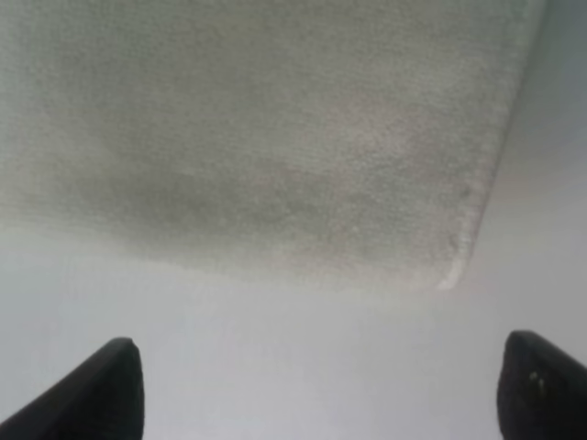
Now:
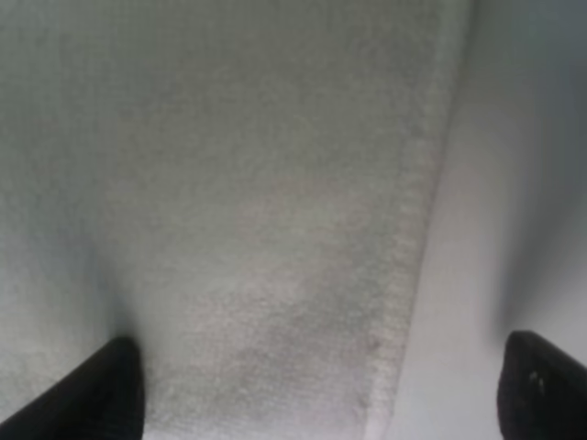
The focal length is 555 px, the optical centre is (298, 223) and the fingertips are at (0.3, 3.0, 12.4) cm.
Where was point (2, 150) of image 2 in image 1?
out of view
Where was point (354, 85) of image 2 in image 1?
out of view
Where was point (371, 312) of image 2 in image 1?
[465, 165]
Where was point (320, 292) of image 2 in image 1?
[424, 148]
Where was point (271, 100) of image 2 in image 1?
out of view
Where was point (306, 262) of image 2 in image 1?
[415, 122]
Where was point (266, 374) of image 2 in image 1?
[373, 215]
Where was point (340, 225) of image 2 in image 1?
[448, 92]
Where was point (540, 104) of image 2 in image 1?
out of view
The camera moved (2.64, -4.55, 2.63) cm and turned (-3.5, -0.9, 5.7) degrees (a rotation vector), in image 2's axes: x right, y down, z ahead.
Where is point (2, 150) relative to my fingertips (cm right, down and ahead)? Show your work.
Match in image 1: out of view, so can't triangulate
Depth by eye ≈ 10.6 cm
Right of the camera = (x - centre x) · depth / focal length = (2 - 298) · 10.6 / 555 = -5.7 cm
Down from the camera = (y - centre y) · depth / focal length = (150 - 223) · 10.6 / 555 = -1.4 cm
Offset = (right, down, depth) - fingertips = (-5.7, -1.4, 10.6) - (0.3, 3.0, 12.4) = (-6.0, -4.4, -1.8) cm
Is that point where the fingertips would close? no
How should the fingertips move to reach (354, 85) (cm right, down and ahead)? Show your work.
Match in image 1: out of view, so can't triangulate
Depth by eye ≈ 10.4 cm
Right of the camera = (x - centre x) · depth / focal length = (354 - 298) · 10.4 / 555 = 1.0 cm
Down from the camera = (y - centre y) · depth / focal length = (85 - 223) · 10.4 / 555 = -2.6 cm
Offset = (right, down, depth) - fingertips = (1.0, -2.6, 10.4) - (0.3, 3.0, 12.4) = (0.7, -5.6, -2.0) cm
Is that point where the fingertips would close? no
